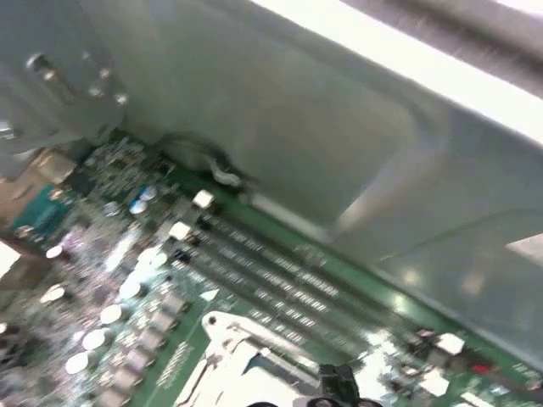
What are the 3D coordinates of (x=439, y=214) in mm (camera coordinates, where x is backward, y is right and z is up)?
(-99, 50, -2)

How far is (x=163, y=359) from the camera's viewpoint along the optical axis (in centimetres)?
16.5

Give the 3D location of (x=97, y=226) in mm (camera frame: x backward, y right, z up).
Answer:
(-178, -93, -10)

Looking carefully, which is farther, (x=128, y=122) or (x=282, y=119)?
(x=128, y=122)

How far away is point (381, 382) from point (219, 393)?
0.082m

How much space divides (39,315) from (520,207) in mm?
201

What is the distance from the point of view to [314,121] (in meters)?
0.094

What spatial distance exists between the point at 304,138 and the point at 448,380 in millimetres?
156

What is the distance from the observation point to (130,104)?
15.4 cm

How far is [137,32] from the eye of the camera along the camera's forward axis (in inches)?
3.97

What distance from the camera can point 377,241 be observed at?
0.464 feet

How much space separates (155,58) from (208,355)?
133mm

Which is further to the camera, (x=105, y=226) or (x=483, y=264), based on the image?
(x=105, y=226)

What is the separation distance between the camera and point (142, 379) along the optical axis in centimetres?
16.2

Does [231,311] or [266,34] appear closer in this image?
[266,34]

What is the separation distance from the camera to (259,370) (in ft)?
0.533

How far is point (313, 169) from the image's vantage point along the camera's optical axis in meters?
0.119

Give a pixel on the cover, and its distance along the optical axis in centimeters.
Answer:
[222, 333], 16.7 centimeters
